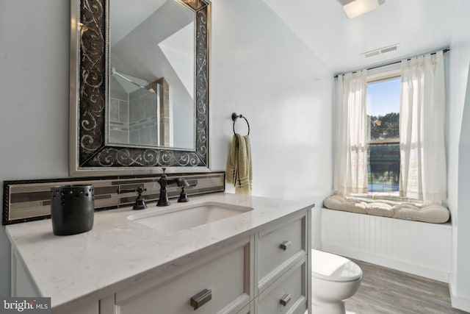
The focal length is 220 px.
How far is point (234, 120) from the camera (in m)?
1.561
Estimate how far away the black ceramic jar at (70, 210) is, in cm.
60.8
